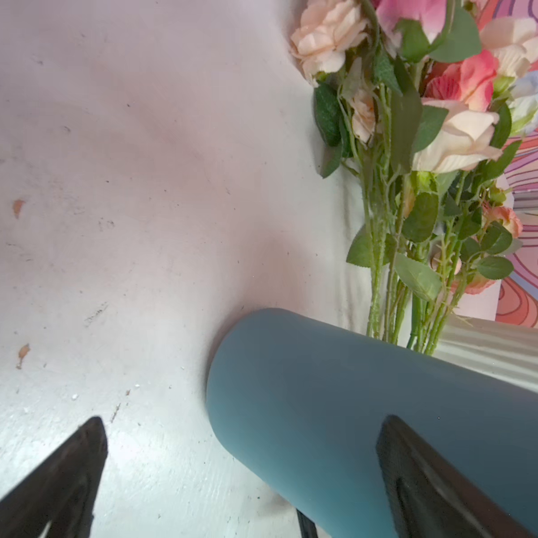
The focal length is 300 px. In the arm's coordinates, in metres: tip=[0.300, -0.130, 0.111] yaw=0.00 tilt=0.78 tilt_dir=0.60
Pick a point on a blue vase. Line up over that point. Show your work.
Blue vase: at (307, 385)
Going straight down, the gripper lands at: (132, 350)
Offset right in the picture ~ 0.057 m
Offset up in the picture ~ -0.008 m
Picture right, in the arm's axes = (cos(yaw), sin(yaw)) = (cos(0.00), sin(0.00)) = (1.000, 0.000)
Picture up, in the arm's axes = (-sin(yaw), cos(yaw)) = (0.000, 1.000)
Move = offset right * picture right + offset up * picture up = 0.057 * (1.000, 0.000) + (-0.008) * (0.000, 1.000) = (0.057, -0.008) m
New position = tip + move = (0.300, -0.130) + (0.057, -0.008) = (0.357, -0.138) m
Length of the move = sqrt(0.057**2 + (-0.008)**2) = 0.058 m
Lined up before moving (within 0.02 m)? 0.058 >= 0.02, so no
